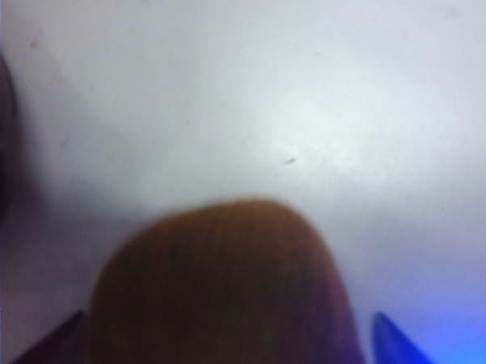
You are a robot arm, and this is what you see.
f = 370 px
i need the depth for the mouse located at (227, 282)
Give it in inches. A rough figure will do. Digits only. 4
